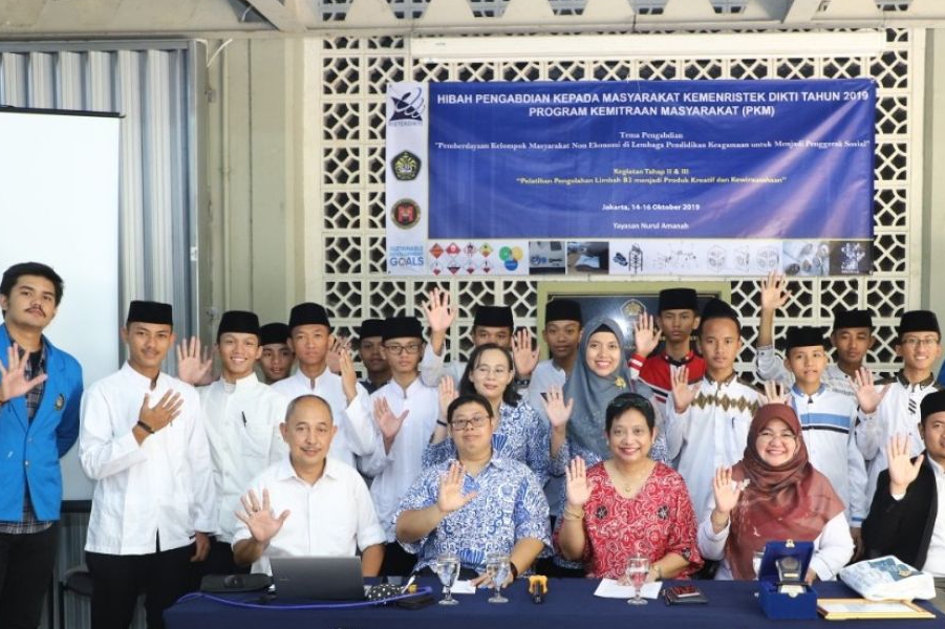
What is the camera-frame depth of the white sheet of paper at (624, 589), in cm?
289.3
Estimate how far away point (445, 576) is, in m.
2.807
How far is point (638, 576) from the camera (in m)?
2.777
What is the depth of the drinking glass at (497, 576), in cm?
289.5
